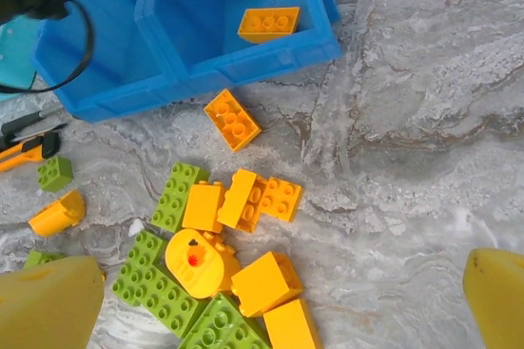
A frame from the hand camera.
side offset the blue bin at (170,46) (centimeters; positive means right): -10
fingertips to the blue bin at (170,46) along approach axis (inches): 11
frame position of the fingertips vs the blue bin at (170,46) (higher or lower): lower
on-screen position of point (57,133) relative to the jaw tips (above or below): above
